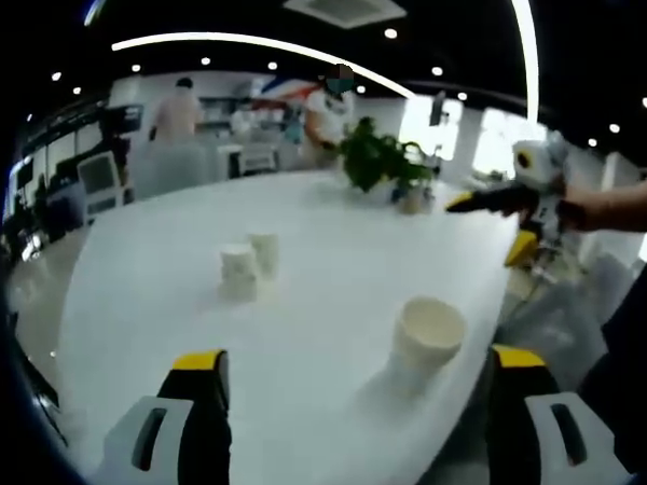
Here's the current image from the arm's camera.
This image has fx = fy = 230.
Prompt: What's the range from the camera to the spot at (393, 195) (centimetres)?
Response: Approx. 88.2 cm

Prompt: is the spot at (352, 167) more distant from the lens than the spot at (385, 416)
Return a boolean.
Response: True

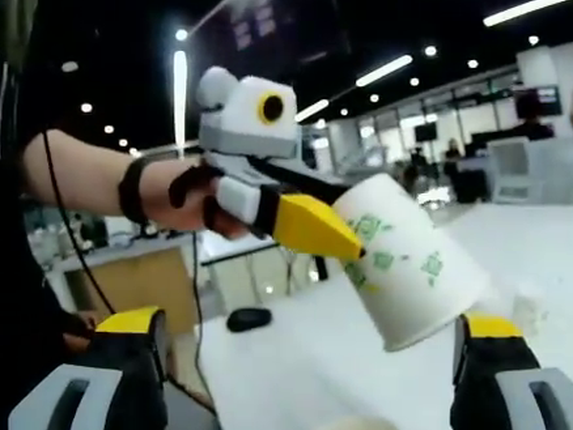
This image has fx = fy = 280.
Prompt: What's the range from the camera to the spot at (486, 218) (centimetres)?
Response: Approx. 83.2 cm

Prompt: is the spot at (170, 26) more distant from the lens than the spot at (402, 153)
Return a boolean.
Response: False

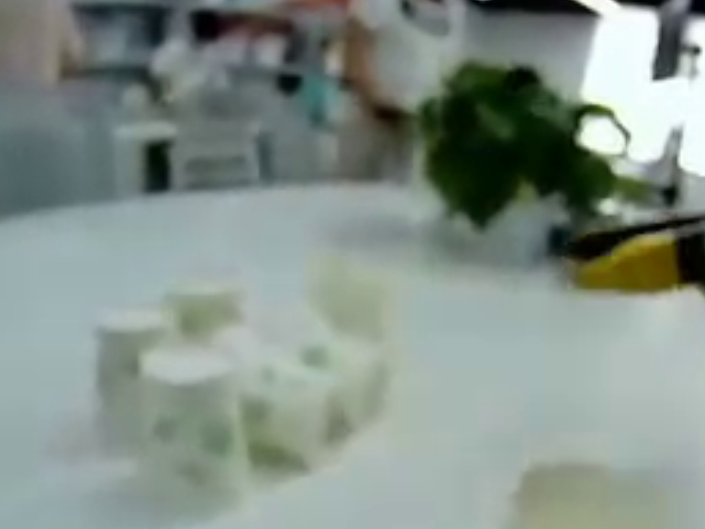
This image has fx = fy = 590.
Prompt: What's the range from the camera to the spot at (670, 420) (centimetres)?
Response: Approx. 45.1 cm

Prompt: is the spot at (486, 326) more distant from the lens than the spot at (546, 15)
Return a boolean.
Response: False

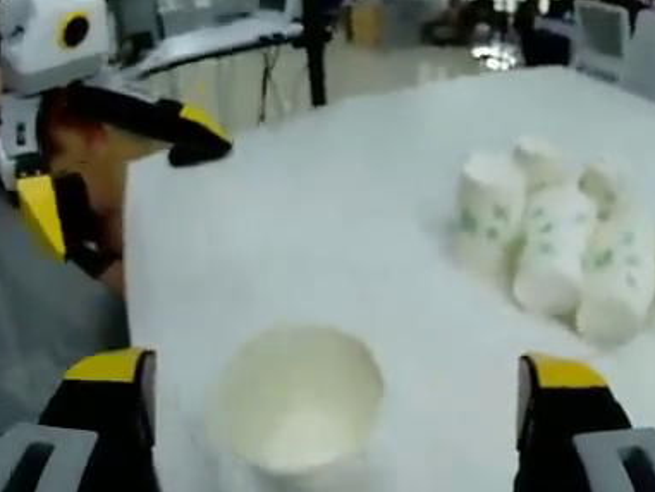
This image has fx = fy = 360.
Prompt: What's the range from the camera to the spot at (342, 320) (centimetres)?
Response: Approx. 26.6 cm

Prompt: is the spot at (437, 252) more distant from the lens than the spot at (427, 303)
Return a boolean.
Response: True

